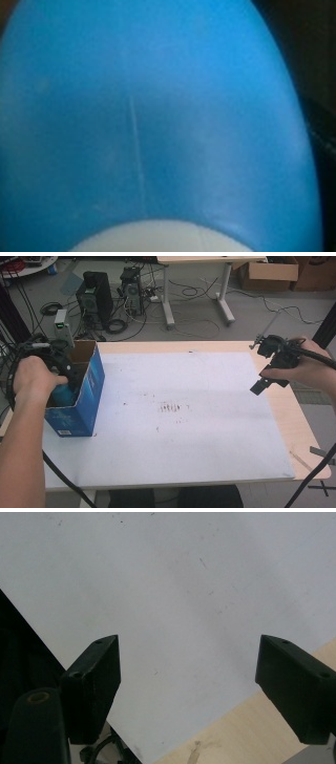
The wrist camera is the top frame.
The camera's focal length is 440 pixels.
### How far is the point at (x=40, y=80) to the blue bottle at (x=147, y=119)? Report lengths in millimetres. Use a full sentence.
The distance from the point at (x=40, y=80) to the blue bottle at (x=147, y=119) is 20 millimeters.

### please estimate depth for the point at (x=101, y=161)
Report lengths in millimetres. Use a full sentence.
The point at (x=101, y=161) appears at a camera distance of 69 millimeters.

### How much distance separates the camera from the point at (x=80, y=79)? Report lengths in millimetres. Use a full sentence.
The picture puts the point at (x=80, y=79) at a depth of 72 millimeters.

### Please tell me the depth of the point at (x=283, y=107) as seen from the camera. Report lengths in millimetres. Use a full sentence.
Along the camera's viewing axis, the point at (x=283, y=107) is 80 millimeters out.

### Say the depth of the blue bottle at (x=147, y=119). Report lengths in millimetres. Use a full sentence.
From the lens, the blue bottle at (x=147, y=119) is about 71 millimeters away.

